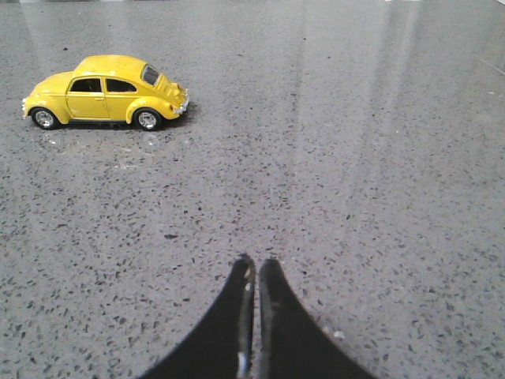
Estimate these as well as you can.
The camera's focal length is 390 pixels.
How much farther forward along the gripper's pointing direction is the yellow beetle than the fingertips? 6.5 inches
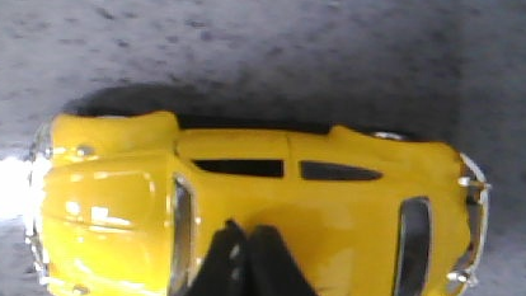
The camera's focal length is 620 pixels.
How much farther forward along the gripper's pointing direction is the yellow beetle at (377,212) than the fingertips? 0.6 inches
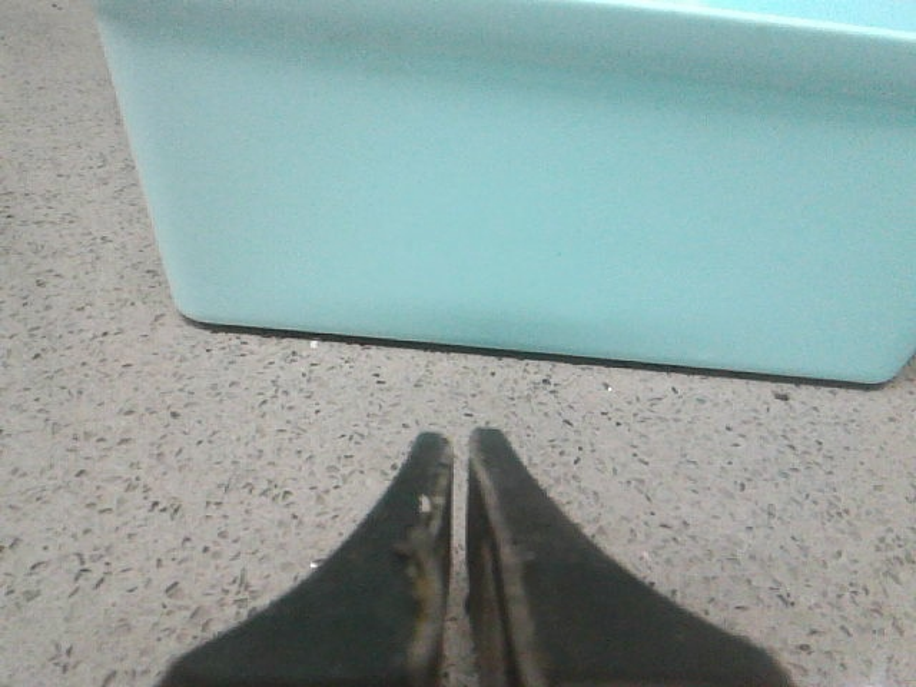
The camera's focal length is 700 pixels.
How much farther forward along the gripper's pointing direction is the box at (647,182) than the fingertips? 2.9 inches
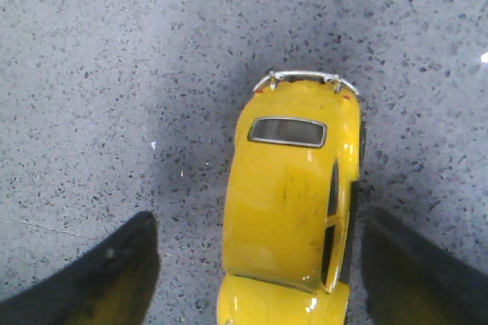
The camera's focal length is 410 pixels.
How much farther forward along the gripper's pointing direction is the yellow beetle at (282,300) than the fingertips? 0.6 inches
